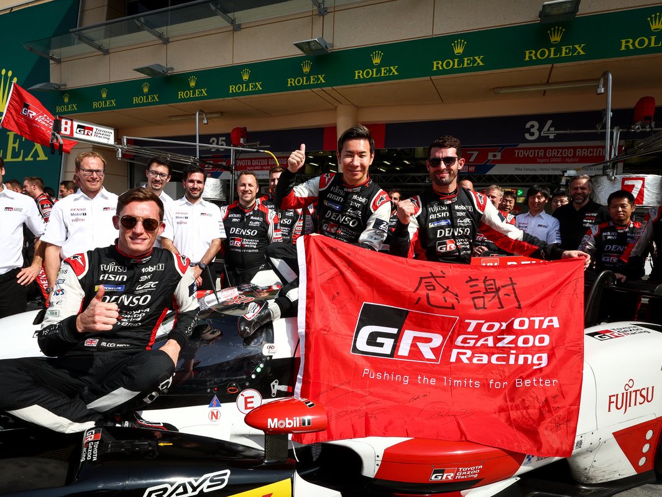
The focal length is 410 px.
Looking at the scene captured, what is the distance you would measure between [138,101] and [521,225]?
32.5ft

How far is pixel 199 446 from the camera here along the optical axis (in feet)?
5.28

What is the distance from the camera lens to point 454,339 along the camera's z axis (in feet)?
7.24

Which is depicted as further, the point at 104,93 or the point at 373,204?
the point at 104,93

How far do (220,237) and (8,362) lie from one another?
2.99m

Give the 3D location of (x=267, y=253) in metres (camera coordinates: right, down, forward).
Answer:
(-0.50, 0.04, 3.25)

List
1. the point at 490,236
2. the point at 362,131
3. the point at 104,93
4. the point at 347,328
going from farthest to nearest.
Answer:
the point at 104,93, the point at 490,236, the point at 362,131, the point at 347,328

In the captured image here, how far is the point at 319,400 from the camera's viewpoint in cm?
204

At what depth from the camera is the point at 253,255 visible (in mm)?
5041

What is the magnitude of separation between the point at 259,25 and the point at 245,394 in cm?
959

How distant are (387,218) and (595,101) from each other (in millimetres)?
7886

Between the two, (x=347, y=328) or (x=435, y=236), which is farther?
(x=435, y=236)

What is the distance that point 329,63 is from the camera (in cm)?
867

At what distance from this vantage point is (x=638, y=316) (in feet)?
14.1

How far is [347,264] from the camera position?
7.28 ft

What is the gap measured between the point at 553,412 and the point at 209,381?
1.77 metres

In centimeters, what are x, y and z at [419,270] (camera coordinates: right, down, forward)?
(49, 12, 229)

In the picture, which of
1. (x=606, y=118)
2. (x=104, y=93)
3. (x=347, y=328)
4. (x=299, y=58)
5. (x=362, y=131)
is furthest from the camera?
(x=104, y=93)

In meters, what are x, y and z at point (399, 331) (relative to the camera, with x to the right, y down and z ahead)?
(0.37, 0.44, 2.19)

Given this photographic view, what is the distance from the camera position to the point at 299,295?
2130 mm

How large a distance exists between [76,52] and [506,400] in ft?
47.5

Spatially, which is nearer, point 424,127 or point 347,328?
point 347,328

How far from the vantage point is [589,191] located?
18.4 ft
